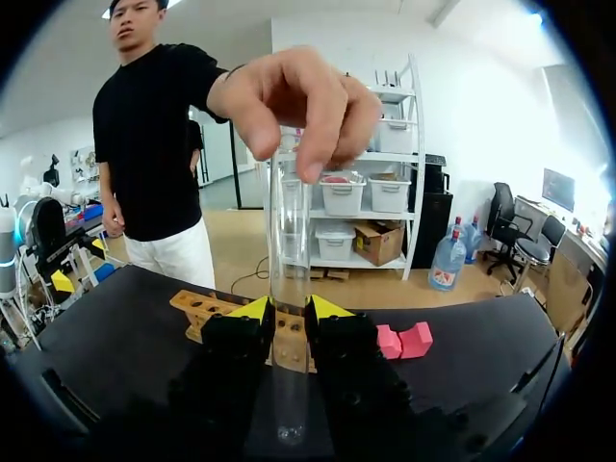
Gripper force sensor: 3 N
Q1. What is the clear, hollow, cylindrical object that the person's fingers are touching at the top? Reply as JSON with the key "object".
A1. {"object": "test tube"}

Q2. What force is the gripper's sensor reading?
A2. 3 N

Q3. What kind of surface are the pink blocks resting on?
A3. A black tabletop

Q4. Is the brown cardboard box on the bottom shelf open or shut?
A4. Open

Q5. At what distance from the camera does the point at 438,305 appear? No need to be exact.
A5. Around 114 cm.

